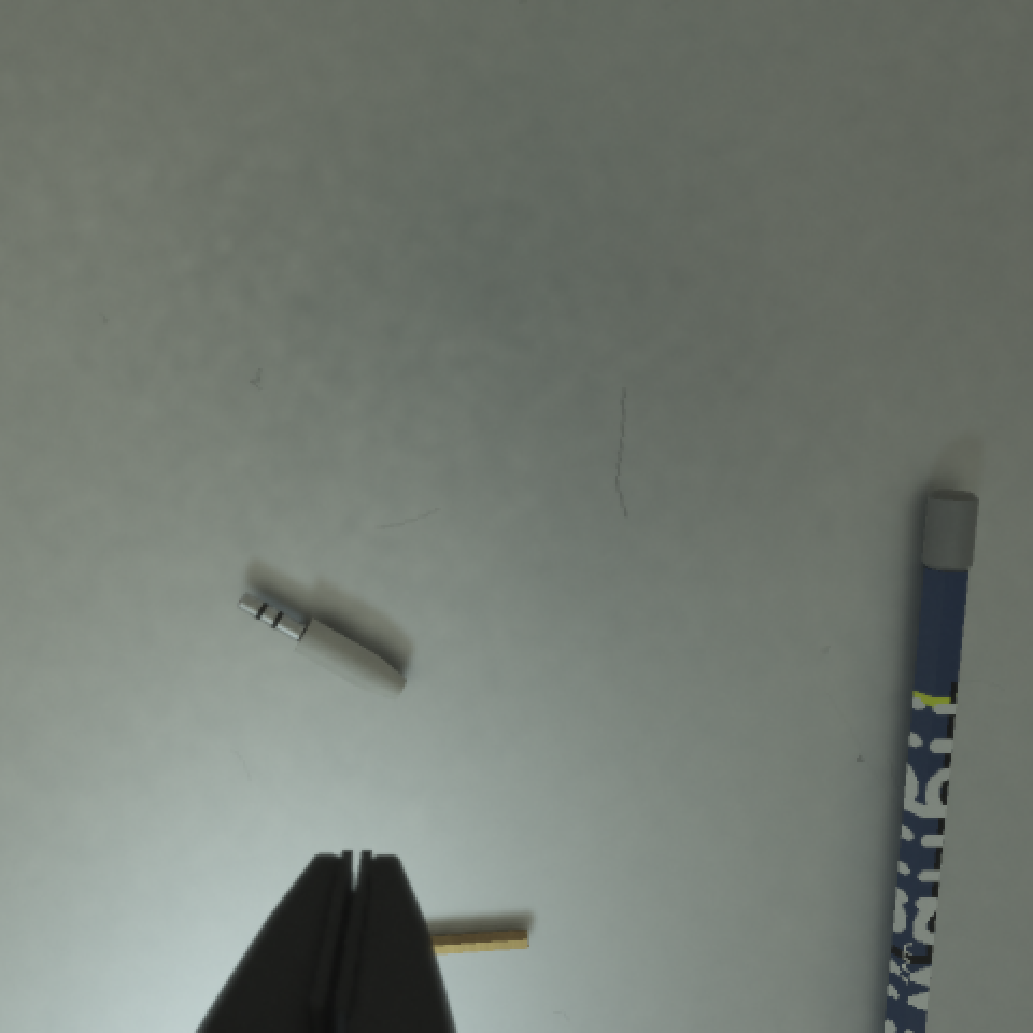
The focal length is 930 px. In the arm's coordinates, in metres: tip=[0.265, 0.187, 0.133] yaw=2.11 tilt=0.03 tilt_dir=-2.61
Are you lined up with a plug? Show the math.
Plug: at (330, 651)
Spot straight below the gripper: (398, 649)
Offset right in the picture ≈ -0.013 m
Offset up in the picture ≈ 0.002 m
Picture right, in the arm's axes = (cos(yaw), sin(yaw)) = (cos(2.11), sin(2.11)) = (-0.513, 0.858)
Picture up, in the arm's axes = (-sin(yaw), cos(yaw)) = (-0.858, -0.513)
Move = offset right × picture right + offset up × picture up = -0.013 × (-0.513, 0.858) + 0.002 × (-0.858, -0.513) = (0.005, -0.012) m
New position = tip + move = (0.265, 0.187) + (0.005, -0.012) = (0.270, 0.175) m
Distance to move = √(0.005² + (-0.012)²) = 0.013 m
Lined up (within 0.02 m)? 0.013 < 0.02, so yes
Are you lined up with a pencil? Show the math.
Pencil: at (930, 754)
Spot straight below the gripper: (398, 649)
Offset right in the picture ≈ 0.104 m
Offset up in the picture ≈ -0.017 m
Picture right, in the arm's axes = (cos(yaw), sin(yaw)) = (cos(2.11), sin(2.11)) = (-0.513, 0.858)
Picture up, in the arm's axes = (-sin(yaw), cos(yaw)) = (-0.858, -0.513)
Move = offset right × picture right + offset up × picture up = 0.104 × (-0.513, 0.858) + (-0.017) × (-0.858, -0.513) = (-0.039, 0.098) m
New position = tip + move = (0.265, 0.187) + (-0.039, 0.098) = (0.226, 0.285) m
Distance to move = √((-0.039)² + 0.098²) = 0.105 m
Lined up (within 0.02 m)? 0.105 ≥ 0.02, so no
